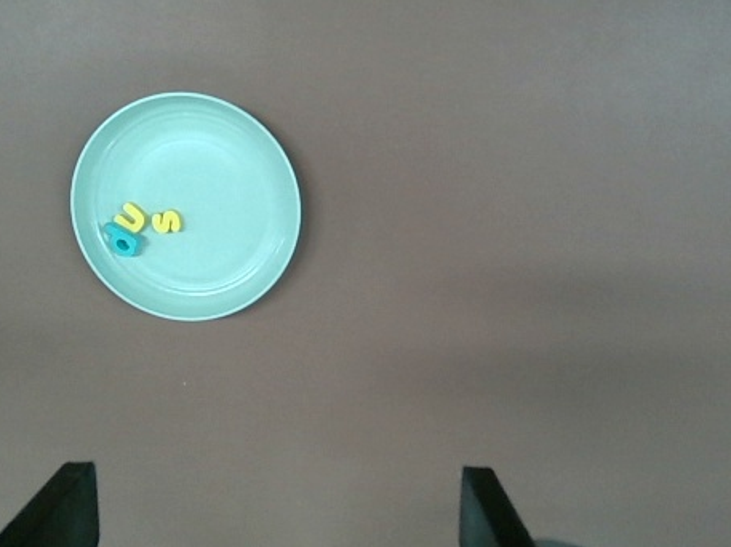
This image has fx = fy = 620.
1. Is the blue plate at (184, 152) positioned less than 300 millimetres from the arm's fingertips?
no
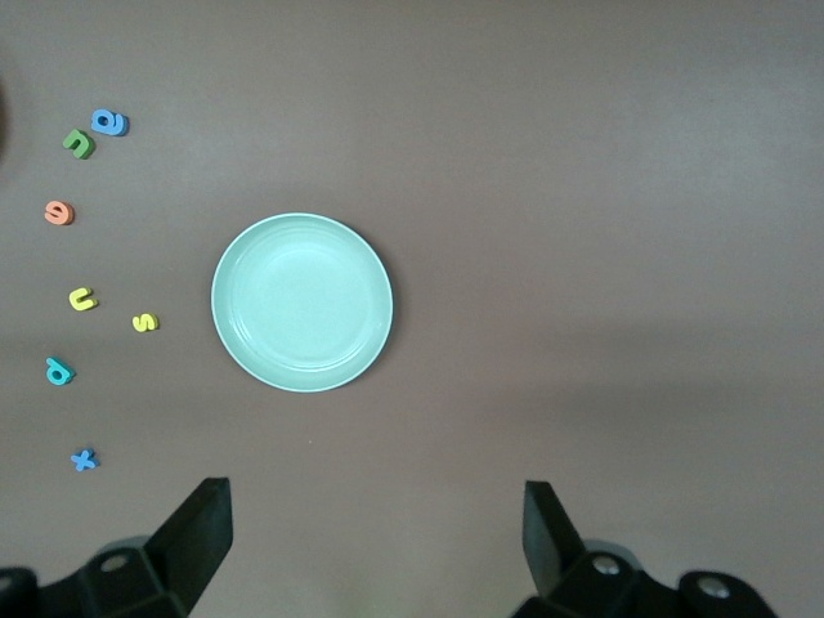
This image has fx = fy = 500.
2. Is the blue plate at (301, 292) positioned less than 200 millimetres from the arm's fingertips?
no
